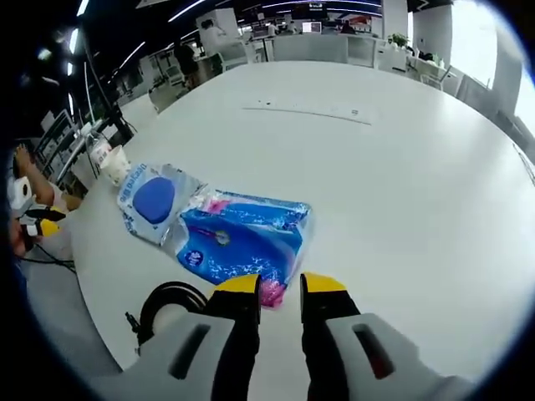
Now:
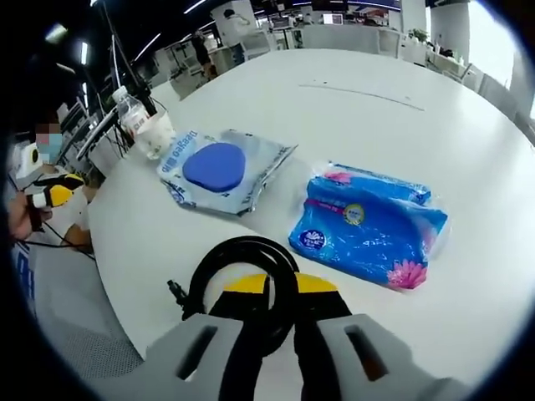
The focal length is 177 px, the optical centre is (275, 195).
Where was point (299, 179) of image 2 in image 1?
hidden
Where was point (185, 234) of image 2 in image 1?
[131, 256]
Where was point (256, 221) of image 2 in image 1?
[173, 251]
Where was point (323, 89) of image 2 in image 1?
[264, 111]
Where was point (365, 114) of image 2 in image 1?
[295, 137]
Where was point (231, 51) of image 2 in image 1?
[210, 61]
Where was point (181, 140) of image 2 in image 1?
[134, 173]
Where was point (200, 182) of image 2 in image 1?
[142, 213]
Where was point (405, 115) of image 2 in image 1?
[344, 133]
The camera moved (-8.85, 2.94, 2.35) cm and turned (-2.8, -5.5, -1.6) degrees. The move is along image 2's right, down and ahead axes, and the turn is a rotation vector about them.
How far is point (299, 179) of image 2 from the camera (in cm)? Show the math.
Match in image 1: hidden, so can't triangulate
Depth by eye ≈ 19.3 cm
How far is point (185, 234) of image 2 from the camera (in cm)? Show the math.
Match in image 1: (131, 256)
Lens distortion: too large to triangulate
Depth by eye ≈ 18.2 cm
